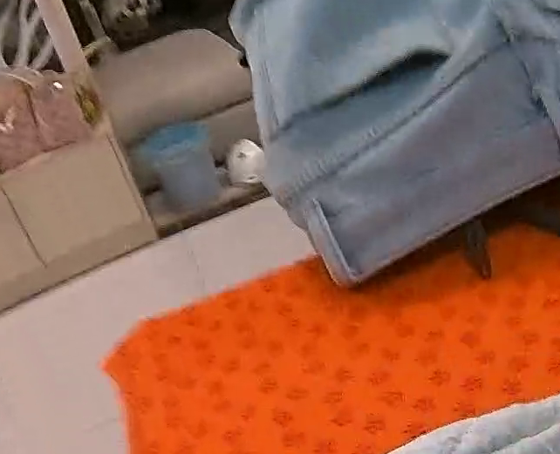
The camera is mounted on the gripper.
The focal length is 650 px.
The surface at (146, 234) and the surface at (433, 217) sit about 77 in from each other.
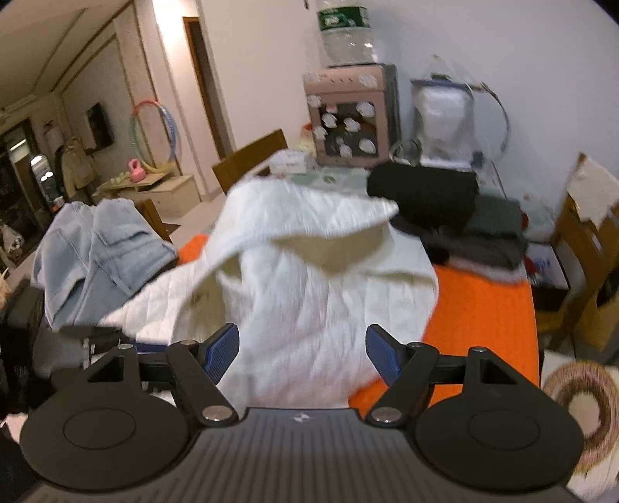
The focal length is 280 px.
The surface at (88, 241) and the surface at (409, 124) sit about 42 in from each other.
